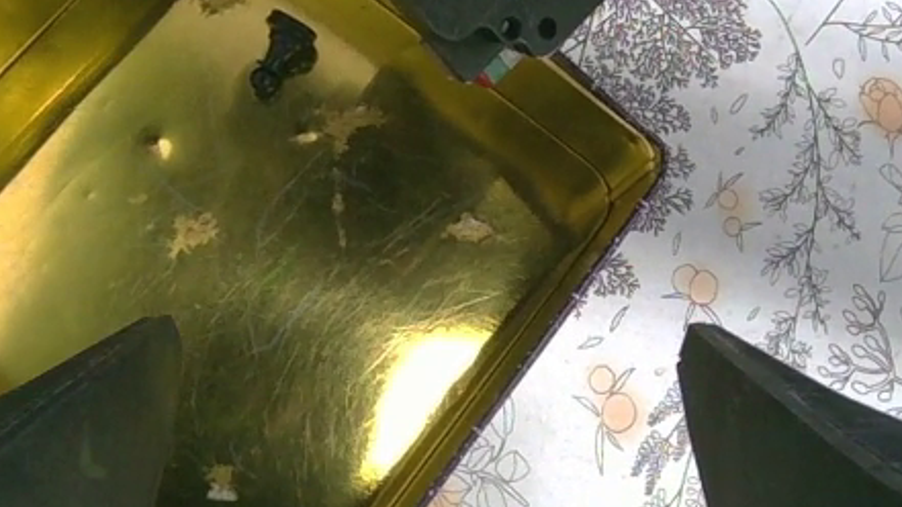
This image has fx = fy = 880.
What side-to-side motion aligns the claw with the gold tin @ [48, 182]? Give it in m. Just about 0.114m left.
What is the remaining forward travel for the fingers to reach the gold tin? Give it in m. 0.092m from the fingertips.
